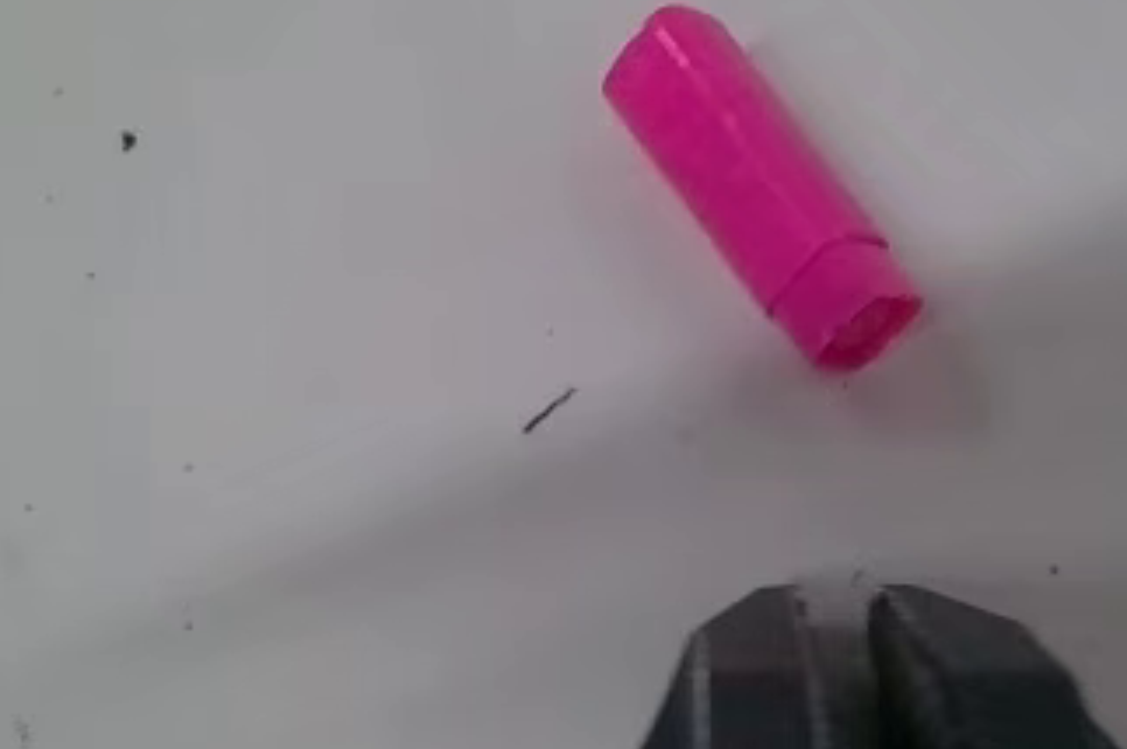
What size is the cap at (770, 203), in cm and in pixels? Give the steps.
Real size ≈ 3.2 cm
Opposite edges: (639, 28), (882, 353)
Size in the image = sqrt((882 - 639)^2 + (353 - 28)^2) = 406 px
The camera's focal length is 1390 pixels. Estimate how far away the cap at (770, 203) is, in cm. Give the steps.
Distance = focal length * real size / size in the image = 1390 * 3.2 / 406 = 11.0 cm
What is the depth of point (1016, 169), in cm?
11.0
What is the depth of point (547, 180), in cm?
11.7
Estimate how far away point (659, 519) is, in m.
0.108
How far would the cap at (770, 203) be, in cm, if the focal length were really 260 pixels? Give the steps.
Distance = focal length * real size / size in the image = 260 * 3.2 / 406 = 2.0 cm
